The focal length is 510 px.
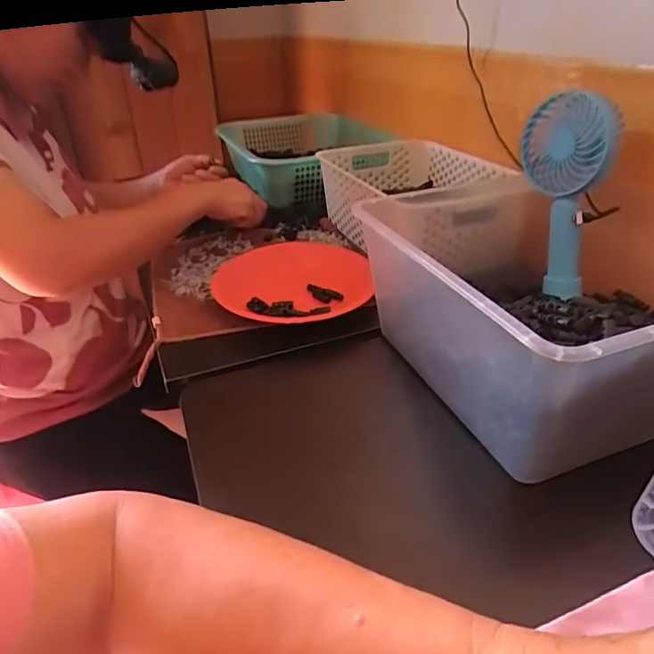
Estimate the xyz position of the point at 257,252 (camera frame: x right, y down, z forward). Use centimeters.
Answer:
(-9.0, -9.6, 66.7)

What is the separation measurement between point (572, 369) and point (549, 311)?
78 mm

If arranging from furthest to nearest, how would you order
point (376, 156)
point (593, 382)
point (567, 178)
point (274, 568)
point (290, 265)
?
1. point (376, 156)
2. point (290, 265)
3. point (567, 178)
4. point (593, 382)
5. point (274, 568)

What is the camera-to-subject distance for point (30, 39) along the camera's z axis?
24.60 inches

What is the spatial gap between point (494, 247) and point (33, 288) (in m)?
0.551

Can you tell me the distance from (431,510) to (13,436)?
0.573m

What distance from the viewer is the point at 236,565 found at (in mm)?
266

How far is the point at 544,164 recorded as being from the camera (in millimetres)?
564

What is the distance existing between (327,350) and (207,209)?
1.127 feet

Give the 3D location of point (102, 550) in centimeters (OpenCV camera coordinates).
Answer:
(-12.0, 12.0, 27.6)

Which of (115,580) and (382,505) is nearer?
(115,580)

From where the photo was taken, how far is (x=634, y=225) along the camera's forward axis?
515 mm

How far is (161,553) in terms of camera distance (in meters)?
0.275

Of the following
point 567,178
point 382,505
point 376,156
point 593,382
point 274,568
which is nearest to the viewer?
point 274,568

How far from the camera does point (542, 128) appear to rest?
56.0 cm

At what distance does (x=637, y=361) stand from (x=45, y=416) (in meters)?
0.707

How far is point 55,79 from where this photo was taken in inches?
25.40

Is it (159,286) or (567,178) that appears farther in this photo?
(159,286)

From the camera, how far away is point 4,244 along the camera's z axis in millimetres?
542

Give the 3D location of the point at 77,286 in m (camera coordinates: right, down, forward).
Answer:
(-0.274, -0.045, 0.566)

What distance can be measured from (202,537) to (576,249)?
0.467m

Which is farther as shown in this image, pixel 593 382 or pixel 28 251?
pixel 28 251

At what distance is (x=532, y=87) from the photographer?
29.44 inches
